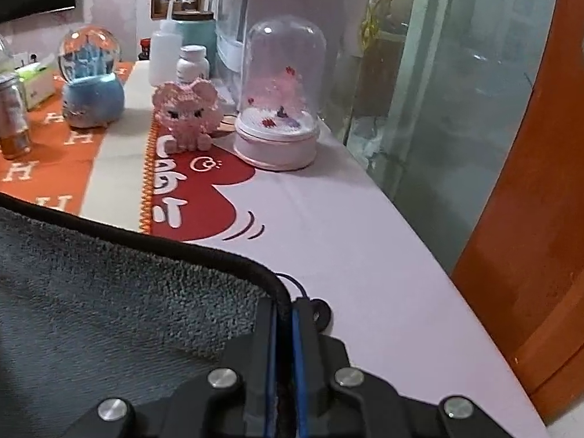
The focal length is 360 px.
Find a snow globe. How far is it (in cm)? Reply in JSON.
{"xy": [285, 49], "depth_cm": 36.6}
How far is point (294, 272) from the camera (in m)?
0.29
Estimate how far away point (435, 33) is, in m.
0.43
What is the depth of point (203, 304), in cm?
14.7
